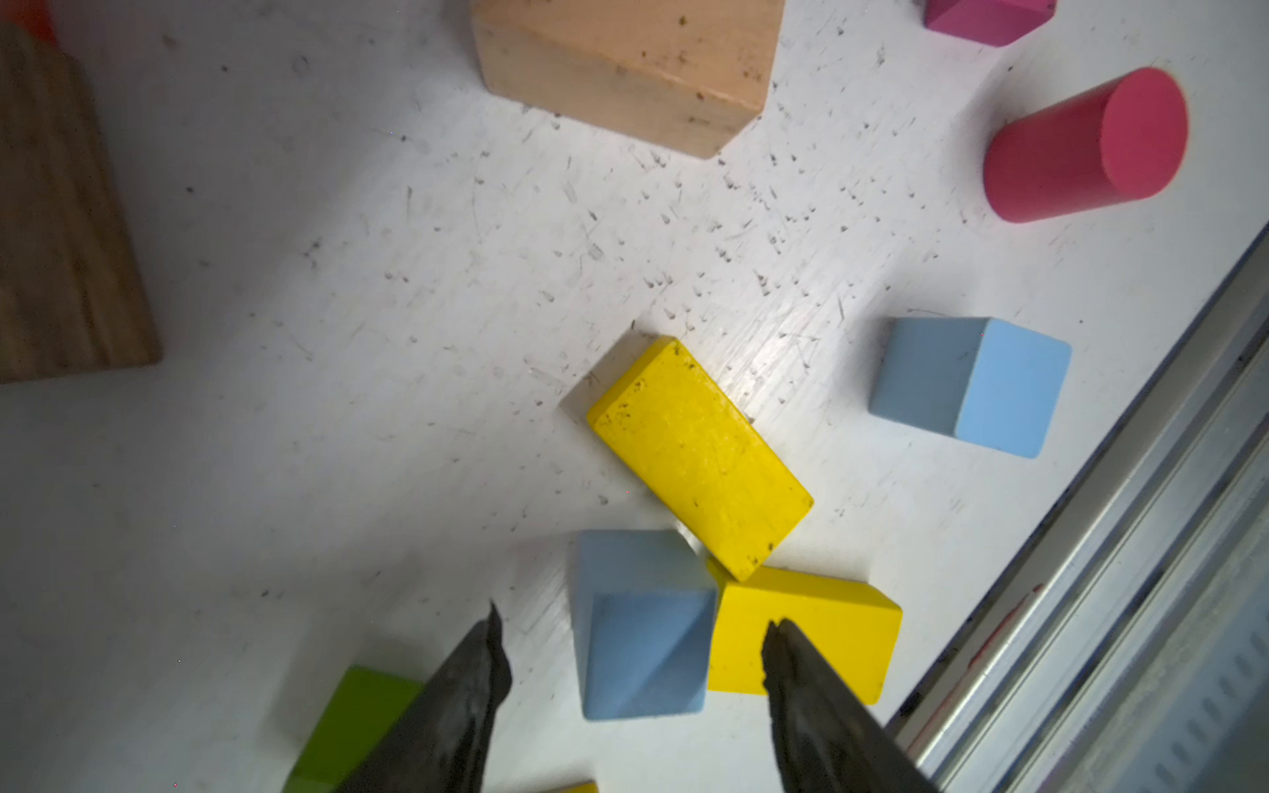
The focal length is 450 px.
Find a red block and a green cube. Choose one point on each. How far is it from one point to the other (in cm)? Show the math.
Red block: at (1094, 152), depth ≈ 11.2 cm
Green cube: at (372, 698), depth ≈ 11.2 cm
Gap in the image plane ≈ 22.3 cm
Depth gap = 11.2 − 11.2 = 0.0 cm
Distance = √(gap in the image plane² + depth gap²) = √(22.3² + 0.0²) = 22.3 cm
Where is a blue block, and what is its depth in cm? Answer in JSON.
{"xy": [971, 378], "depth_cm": 11.1}
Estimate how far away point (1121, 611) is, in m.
0.177
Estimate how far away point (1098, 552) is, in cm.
17.0
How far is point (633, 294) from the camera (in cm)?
12.1
